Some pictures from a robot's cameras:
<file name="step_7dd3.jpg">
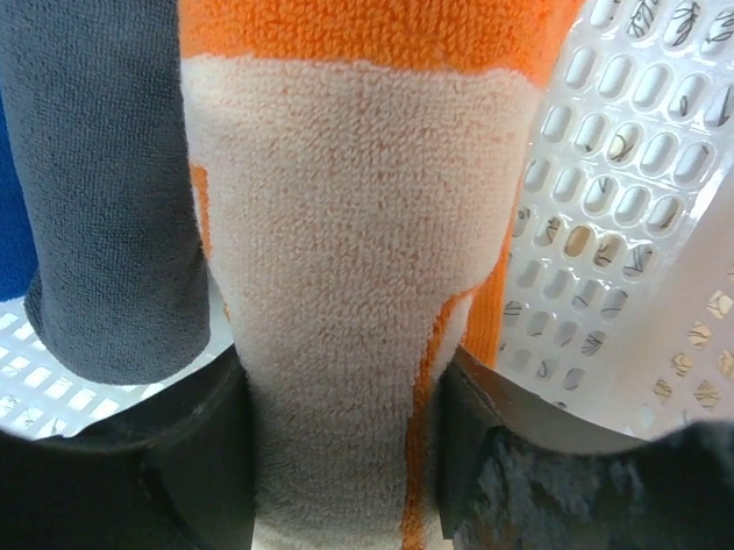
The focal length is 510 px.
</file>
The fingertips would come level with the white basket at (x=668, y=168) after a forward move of 1.4 inches.
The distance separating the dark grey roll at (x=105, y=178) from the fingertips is 3.2 inches.
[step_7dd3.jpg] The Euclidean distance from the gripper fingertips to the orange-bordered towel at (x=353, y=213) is 2.9 inches.
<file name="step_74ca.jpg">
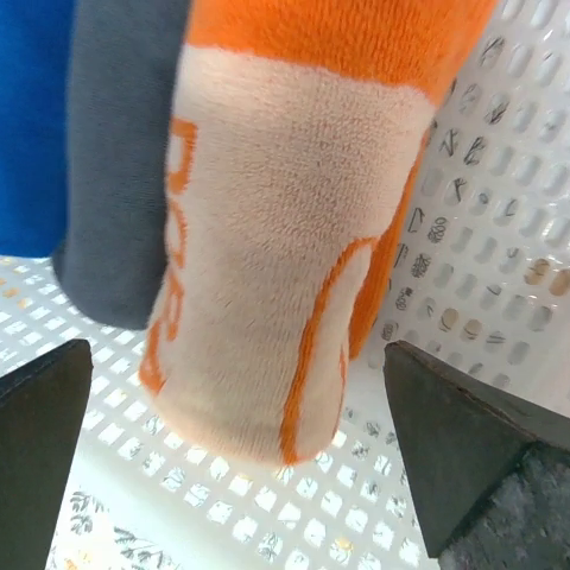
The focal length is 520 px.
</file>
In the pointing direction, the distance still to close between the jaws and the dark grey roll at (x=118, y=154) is 2.9 inches.
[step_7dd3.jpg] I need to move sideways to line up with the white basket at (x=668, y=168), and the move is 3.6 inches to the right.
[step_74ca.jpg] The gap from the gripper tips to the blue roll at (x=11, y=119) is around 5.5 inches.
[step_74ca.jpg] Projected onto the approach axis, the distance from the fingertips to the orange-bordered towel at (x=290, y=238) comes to 0.8 inches.
